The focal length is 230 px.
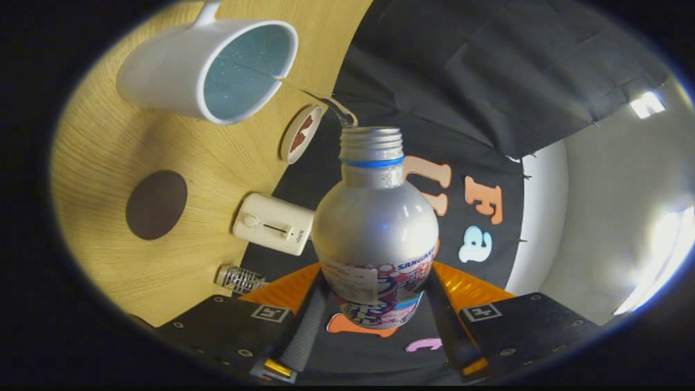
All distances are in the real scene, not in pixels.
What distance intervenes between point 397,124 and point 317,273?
0.926m

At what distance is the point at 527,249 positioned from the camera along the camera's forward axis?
1187 mm

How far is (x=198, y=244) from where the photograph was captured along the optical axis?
0.315 metres

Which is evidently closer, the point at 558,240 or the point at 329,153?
the point at 329,153

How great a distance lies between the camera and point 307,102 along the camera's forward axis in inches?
21.19

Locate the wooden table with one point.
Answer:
(96, 148)

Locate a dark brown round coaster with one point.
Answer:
(156, 205)

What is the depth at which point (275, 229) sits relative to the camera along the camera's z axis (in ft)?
1.552

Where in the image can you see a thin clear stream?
(321,95)

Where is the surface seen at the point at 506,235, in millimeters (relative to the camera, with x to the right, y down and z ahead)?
(797, 251, 929)

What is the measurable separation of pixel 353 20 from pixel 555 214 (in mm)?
2019

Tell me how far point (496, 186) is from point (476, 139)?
11.56 inches

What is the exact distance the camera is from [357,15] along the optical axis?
15.55 inches

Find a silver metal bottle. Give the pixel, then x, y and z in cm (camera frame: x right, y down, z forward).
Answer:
(375, 229), at (1.1, 1.6, 9.1)

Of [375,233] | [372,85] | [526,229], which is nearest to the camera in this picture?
[375,233]

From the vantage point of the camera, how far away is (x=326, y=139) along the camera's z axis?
84.1 cm

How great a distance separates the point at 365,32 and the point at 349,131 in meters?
0.782

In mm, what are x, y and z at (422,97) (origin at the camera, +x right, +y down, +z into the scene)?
(305, -469, 819)

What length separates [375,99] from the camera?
90.1 centimetres

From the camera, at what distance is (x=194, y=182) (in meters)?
0.240

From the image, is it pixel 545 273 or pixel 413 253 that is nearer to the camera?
pixel 413 253

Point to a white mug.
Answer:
(199, 68)
